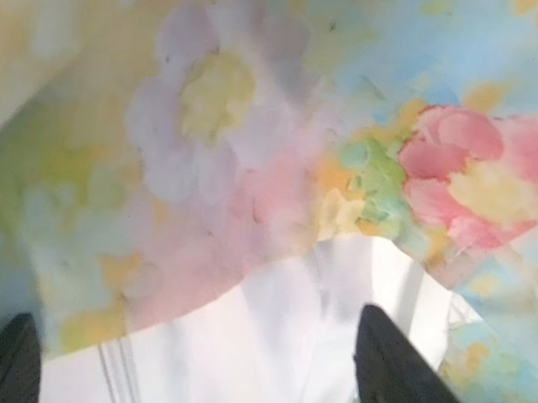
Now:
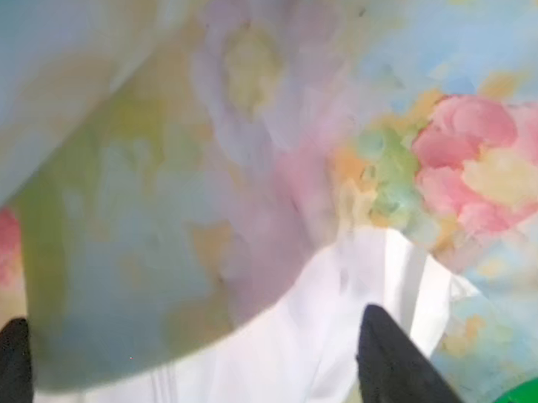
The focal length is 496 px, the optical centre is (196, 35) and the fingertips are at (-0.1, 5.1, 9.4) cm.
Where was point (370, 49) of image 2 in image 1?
[346, 62]
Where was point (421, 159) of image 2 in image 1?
[407, 170]
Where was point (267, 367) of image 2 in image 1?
[242, 392]
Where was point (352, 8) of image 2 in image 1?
[322, 23]
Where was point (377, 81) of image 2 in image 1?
[356, 93]
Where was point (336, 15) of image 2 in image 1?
[306, 31]
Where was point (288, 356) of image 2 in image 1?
[265, 383]
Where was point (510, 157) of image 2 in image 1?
[498, 172]
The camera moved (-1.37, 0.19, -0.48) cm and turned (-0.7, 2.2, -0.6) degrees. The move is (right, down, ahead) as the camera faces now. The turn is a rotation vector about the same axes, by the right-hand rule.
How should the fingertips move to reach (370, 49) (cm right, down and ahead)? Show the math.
In image 1: (346, 62)
Lens distortion: small
With the camera's turn undone = (346, 62) rotated by (0.7, -2.2, 0.6) degrees = (325, 57)
Disparity in x = 325 - 370 = -45 px
Pixels from centre = 325 - 196 = 129 px
Depth = (focal length * move right - pixels from centre * move ahead) / disparity = (496 * (-1.37) - 129 * (-0.48)) / (-45) = (-679.52 - (-61.92)) / (-45) = -617.6 / (-45) = 13.7 cm
Right of the camera = (x - centre x) * depth / focal length = (370 - 196) * 13.7 / 496 = 4.8 cm
Down from the camera = (y - centre y) * depth / focal length = (49 - 35) * 13.7 / 496 = 0.4 cm
From the fingertips = (right, down, depth) - fingertips = (4.8, 0.4, 13.7) - (-0.1, 5.1, 9.4) = (4.9, -4.7, 4.3) cm
Would closing now pinch that exact spot? no
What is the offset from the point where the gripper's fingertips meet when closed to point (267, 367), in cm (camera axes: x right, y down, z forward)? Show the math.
In image 1: (242, 392)
Lens distortion: small
With the camera's turn undone = (242, 392) rotated by (0.7, -2.2, 0.6) degrees = (219, 382)
Disparity in x = 219 - 267 = -48 px
Pixels from centre = 219 - 196 = 23 px
Depth = (focal length * move right - pixels from centre * move ahead) / disparity = (496 * (-1.37) - 23 * (-0.48)) / (-48) = (-679.52 - (-11.04)) / (-48) = -668.48 / (-48) = 13.9 cm
Right of the camera: about 2.0 cm
Down from the camera: about 8.6 cm
From the fingertips = (right, down, depth) - fingertips = (2.0, 8.6, 13.9) - (-0.1, 5.1, 9.4) = (2.1, 3.5, 4.5) cm
Would closing now pinch that exact spot? no
